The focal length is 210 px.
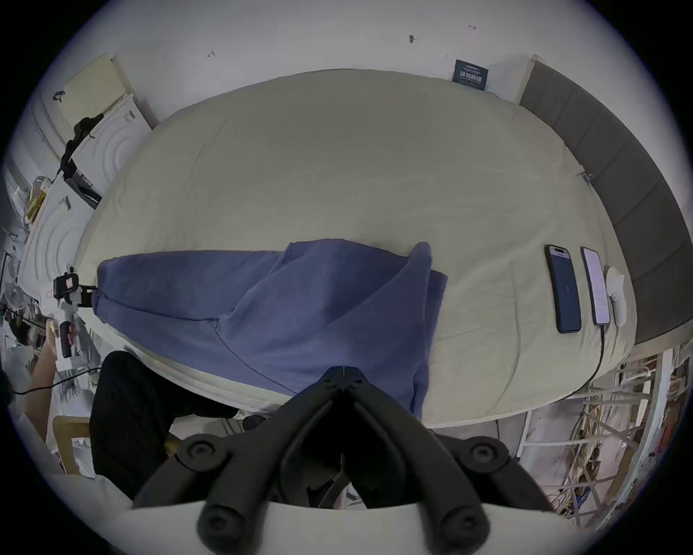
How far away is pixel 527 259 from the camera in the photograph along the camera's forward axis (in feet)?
0.77

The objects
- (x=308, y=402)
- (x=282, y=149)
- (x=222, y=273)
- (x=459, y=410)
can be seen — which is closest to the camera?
(x=308, y=402)

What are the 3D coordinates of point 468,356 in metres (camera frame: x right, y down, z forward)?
(0.141, 0.090, 0.200)

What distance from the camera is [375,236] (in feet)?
0.84

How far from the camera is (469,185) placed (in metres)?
0.28

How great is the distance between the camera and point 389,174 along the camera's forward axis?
293 millimetres

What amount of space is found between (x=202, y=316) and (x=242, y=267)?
0.295 feet

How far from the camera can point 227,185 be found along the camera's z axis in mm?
308

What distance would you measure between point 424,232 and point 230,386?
0.33m

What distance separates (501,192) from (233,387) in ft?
1.71

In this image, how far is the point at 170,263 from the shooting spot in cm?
25.9

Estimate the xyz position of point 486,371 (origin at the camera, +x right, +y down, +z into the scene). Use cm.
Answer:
(16.6, 11.1, 19.1)

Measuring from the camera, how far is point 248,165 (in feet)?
1.06

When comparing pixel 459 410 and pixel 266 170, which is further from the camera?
pixel 266 170

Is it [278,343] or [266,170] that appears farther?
[266,170]

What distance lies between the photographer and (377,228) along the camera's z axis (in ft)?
0.85

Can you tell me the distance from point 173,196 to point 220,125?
299mm

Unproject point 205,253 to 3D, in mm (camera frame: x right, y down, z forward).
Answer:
(-213, -38, 261)

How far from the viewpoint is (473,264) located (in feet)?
0.77

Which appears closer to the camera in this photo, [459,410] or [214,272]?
[459,410]

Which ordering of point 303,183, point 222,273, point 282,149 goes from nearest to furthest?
1. point 222,273
2. point 303,183
3. point 282,149

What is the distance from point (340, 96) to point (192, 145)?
448 millimetres

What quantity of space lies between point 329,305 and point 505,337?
0.729 feet
